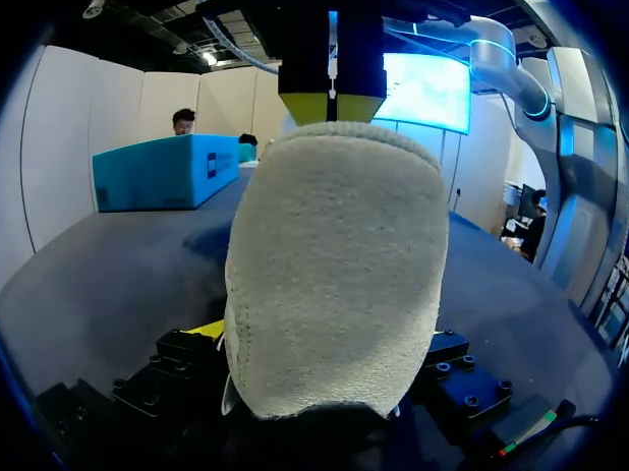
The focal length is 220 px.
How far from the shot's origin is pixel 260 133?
219.6 centimetres

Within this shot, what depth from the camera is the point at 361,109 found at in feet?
0.269

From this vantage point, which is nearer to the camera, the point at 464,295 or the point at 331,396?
the point at 331,396

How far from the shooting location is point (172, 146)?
0.981ft

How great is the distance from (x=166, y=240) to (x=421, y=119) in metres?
1.778

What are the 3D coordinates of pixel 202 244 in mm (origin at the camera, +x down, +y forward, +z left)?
(11, 241, 139)

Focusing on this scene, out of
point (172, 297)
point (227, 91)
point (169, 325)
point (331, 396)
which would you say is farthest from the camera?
point (227, 91)

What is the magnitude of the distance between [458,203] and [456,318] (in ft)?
8.543

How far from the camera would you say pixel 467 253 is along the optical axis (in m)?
0.282

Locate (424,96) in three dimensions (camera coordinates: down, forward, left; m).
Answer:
(-1.090, 1.255, -0.859)

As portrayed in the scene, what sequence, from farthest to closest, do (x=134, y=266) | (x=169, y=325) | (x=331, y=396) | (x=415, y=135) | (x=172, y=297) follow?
(x=415, y=135) > (x=134, y=266) > (x=172, y=297) > (x=169, y=325) > (x=331, y=396)

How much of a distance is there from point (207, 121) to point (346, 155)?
113.69 inches

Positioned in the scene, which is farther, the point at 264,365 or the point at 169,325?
the point at 169,325

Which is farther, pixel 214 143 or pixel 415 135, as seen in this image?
pixel 415 135

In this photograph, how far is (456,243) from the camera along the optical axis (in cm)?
31.7

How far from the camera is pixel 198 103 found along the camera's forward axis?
2.080m

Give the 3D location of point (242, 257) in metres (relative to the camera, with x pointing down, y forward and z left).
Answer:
(0.005, 0.048, 0.017)

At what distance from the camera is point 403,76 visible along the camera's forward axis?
1279mm

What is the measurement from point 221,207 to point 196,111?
268.1 centimetres

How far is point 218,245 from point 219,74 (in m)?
2.837

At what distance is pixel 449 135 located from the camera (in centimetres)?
189.1

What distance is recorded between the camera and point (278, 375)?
0.045 meters

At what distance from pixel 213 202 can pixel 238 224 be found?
40.7 centimetres
